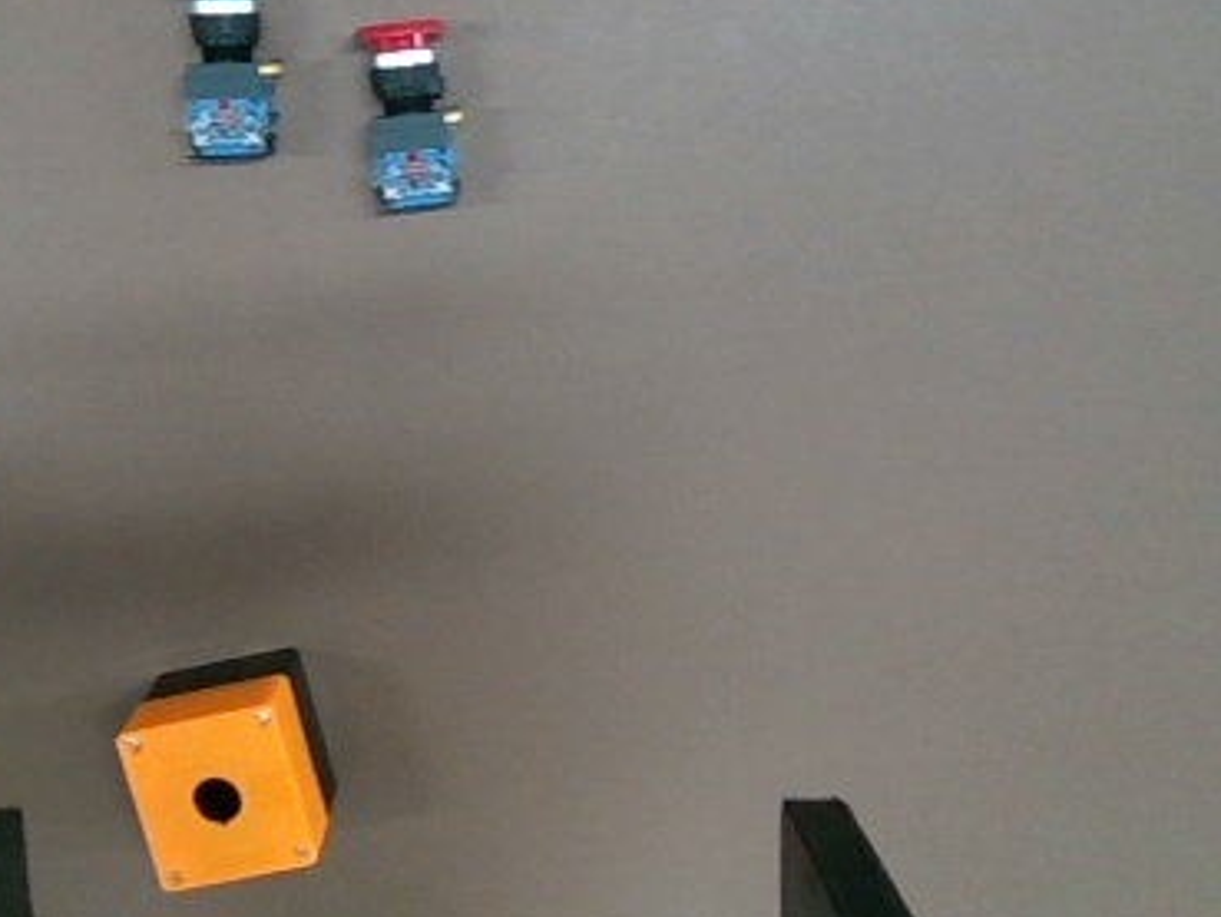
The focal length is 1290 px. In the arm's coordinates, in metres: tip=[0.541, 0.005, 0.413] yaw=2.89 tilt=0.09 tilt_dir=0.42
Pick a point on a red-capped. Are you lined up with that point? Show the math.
Red-capped: at (385, 38)
Where the gripper would land: (521, 333)
Error right in the image ≈ -0.055 m
Error up in the image ≈ 0.128 m
Image right, in the arm's axes = (cos(yaw), sin(yaw)) = (cos(2.89), sin(2.89)) = (-0.969, 0.249)
Image up, in the arm's axes = (-sin(yaw), cos(yaw)) = (-0.249, -0.969)
Move = error right * image right + error up * image up = -0.055 * (-0.969, 0.249) + 0.128 * (-0.249, -0.969) = (0.021, -0.138) m
Goal = tip + move = (0.541, 0.005) + (0.021, -0.138) = (0.562, -0.133) m
Length of the move = sqrt(0.021^2 + (-0.138)^2) = 0.140 m
Lined up (within 0.02 m)? 0.140 >= 0.02, so no
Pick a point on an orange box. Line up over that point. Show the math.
Orange box: at (223, 749)
Where the gripper would land: (521, 333)
Error right in the image ≈ -0.128 m
Error up in the image ≈ -0.173 m
Image right, in the arm's axes = (cos(yaw), sin(yaw)) = (cos(2.89), sin(2.89)) = (-0.969, 0.249)
Image up, in the arm's axes = (-sin(yaw), cos(yaw)) = (-0.249, -0.969)
Move = error right * image right + error up * image up = -0.128 * (-0.969, 0.249) + (-0.173) * (-0.249, -0.969) = (0.167, 0.136) m
Goal = tip + move = (0.541, 0.005) + (0.167, 0.136) = (0.708, 0.141) m
Length of the move = sqrt(0.167^2 + 0.136^2) = 0.215 m
Already lined up (within 0.02 m)? 0.215 >= 0.02, so no
